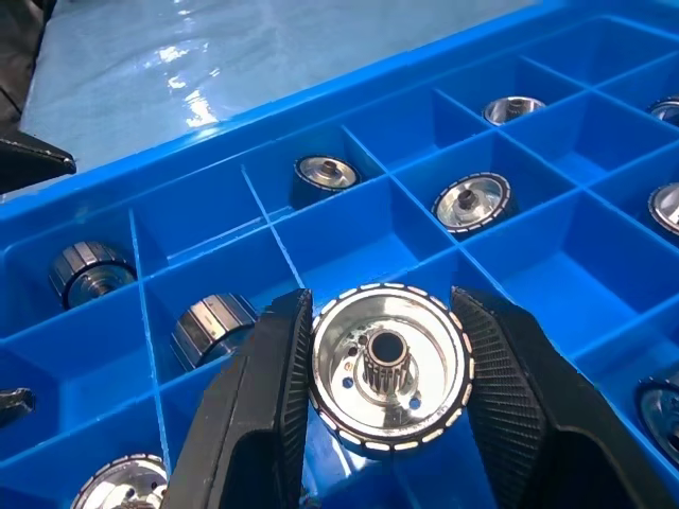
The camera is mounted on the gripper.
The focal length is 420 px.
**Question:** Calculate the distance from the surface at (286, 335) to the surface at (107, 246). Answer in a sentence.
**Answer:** I get 145 mm.

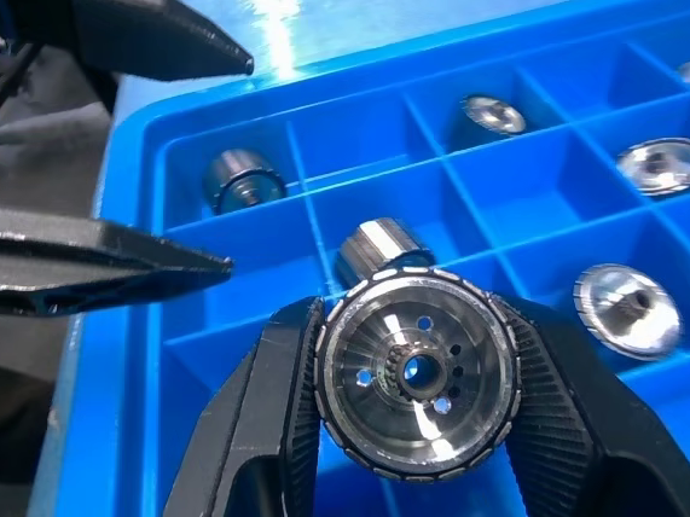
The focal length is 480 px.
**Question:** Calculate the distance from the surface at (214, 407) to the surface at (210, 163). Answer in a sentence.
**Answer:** I get 154 mm.

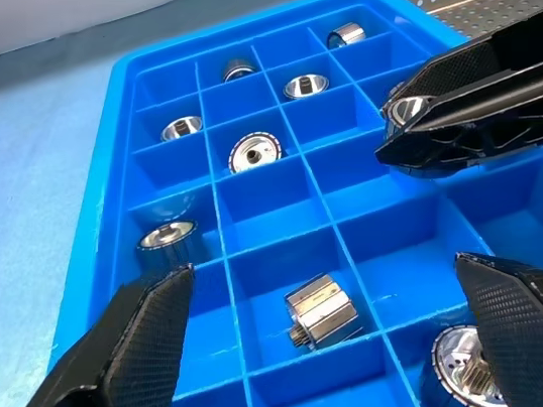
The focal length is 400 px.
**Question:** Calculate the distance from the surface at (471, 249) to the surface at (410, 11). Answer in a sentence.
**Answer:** I get 188 mm.

